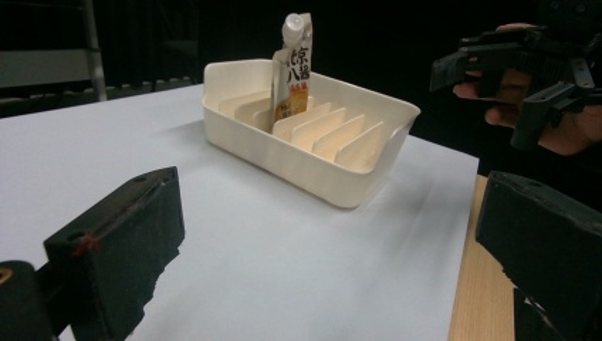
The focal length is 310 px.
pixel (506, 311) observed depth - 23.7 centimetres
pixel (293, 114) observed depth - 35.0 centimetres
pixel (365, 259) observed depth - 26.2 centimetres
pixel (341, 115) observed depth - 39.6 centimetres
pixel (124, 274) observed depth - 6.4 centimetres
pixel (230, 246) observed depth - 24.7 centimetres
